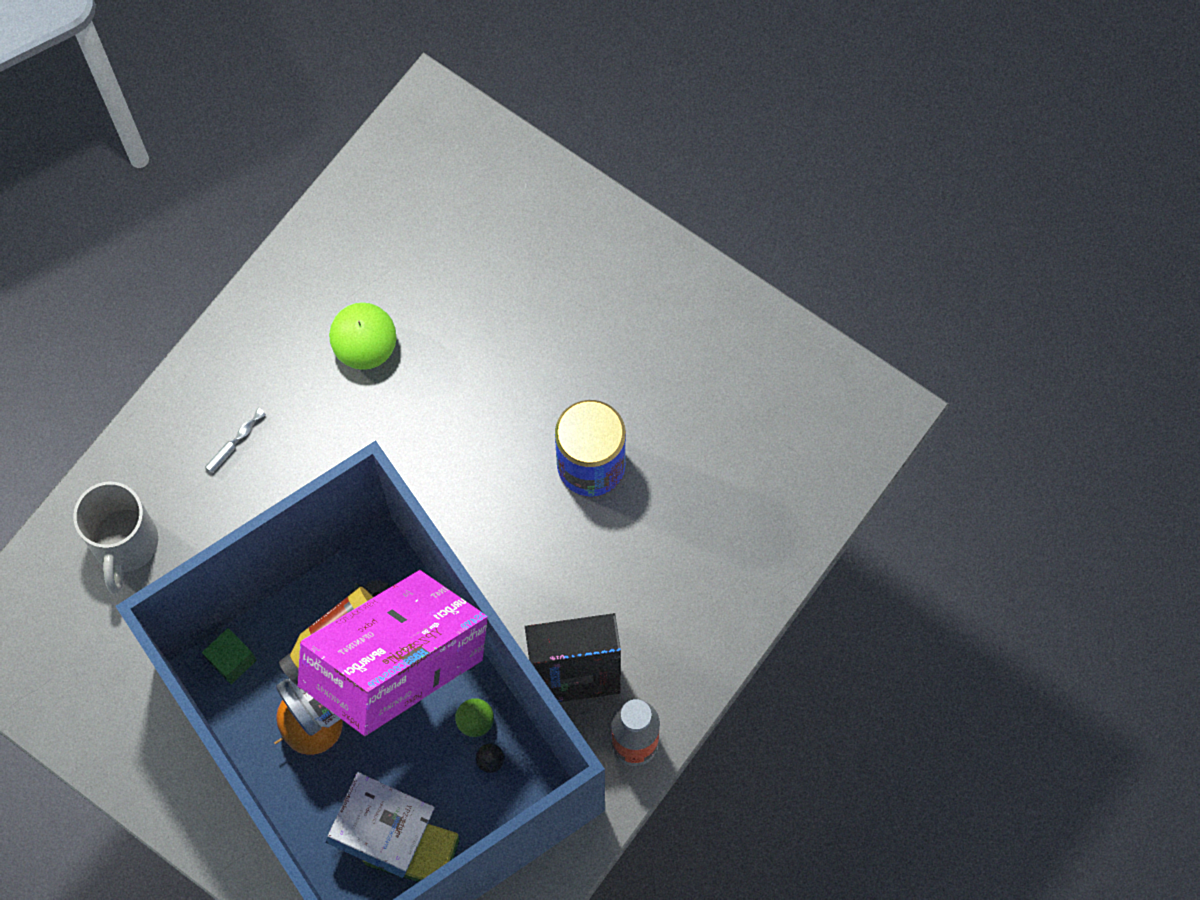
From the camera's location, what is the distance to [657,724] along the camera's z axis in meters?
2.422

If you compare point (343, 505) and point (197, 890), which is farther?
point (197, 890)

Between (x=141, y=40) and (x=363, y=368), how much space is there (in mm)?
1300

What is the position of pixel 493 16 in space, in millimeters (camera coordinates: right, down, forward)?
(-164, -668, 3727)

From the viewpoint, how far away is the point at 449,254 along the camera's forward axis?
2.697 meters

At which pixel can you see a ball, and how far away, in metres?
(474, 717), 2.485 metres

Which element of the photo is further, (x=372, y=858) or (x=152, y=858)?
(x=152, y=858)

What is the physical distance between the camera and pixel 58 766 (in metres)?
2.514

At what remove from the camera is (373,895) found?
2467 mm

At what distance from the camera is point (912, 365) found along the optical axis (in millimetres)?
3540

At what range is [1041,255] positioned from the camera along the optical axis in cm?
359.5

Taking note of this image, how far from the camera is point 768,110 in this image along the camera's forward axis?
3.674m

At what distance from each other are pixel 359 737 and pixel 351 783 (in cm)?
4.9

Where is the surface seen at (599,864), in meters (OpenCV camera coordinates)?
(-0.001, 0.425, 2.479)

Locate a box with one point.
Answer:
(380, 825)

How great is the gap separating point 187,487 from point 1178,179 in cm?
172.4

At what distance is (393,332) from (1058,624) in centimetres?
123.7

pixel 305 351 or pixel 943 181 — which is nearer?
pixel 305 351

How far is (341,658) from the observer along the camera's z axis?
225.7 cm
